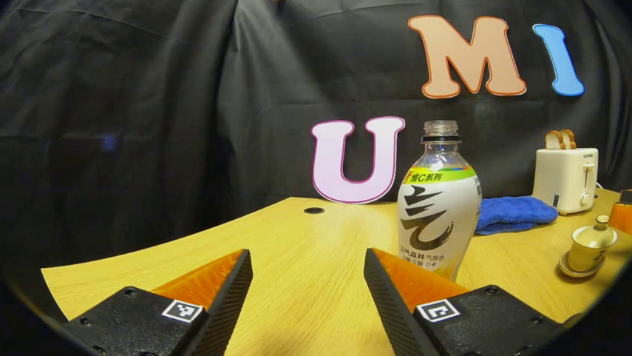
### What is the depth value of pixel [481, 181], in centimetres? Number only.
64.7

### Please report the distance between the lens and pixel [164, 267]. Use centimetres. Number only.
28.9

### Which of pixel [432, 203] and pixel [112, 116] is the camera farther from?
pixel [112, 116]

